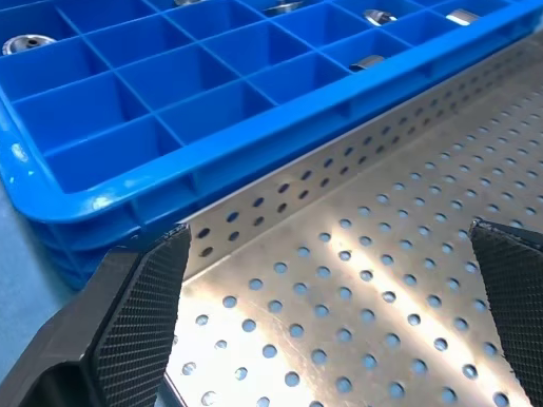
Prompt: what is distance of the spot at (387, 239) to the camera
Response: About 0.235 m.

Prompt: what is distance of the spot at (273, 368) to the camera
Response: About 0.186 m.

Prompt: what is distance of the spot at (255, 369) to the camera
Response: About 0.185 m.

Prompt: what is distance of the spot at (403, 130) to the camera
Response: About 0.266 m.

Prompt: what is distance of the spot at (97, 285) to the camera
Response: About 0.071 m.

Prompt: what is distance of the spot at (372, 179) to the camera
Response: About 0.264 m.

